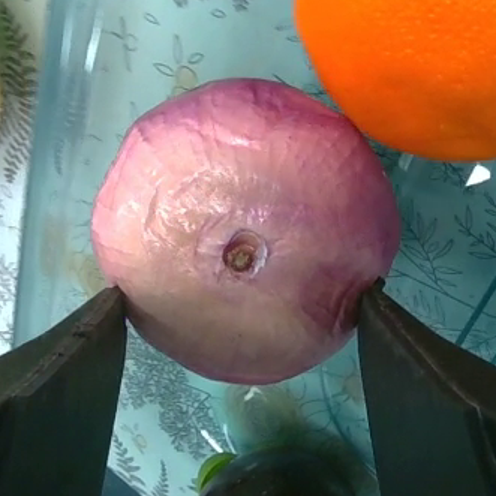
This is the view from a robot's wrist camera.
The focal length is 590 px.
In the real world, how wide is the purple onion at [246, 213]?
[1] 1.3 inches [2] 2.6 inches [3] 5.2 inches
2
What's the distance from my viewpoint to the orange at [483, 2]?
[1] 1.8 inches [2] 5.6 inches [3] 2.6 inches [4] 3.8 inches
4
Please determine how far apart the orange at [483, 2] and the purple onion at [246, 213] are.
[1] 2.4 inches [2] 0.8 inches [3] 1.4 inches [4] 0.5 inches
1
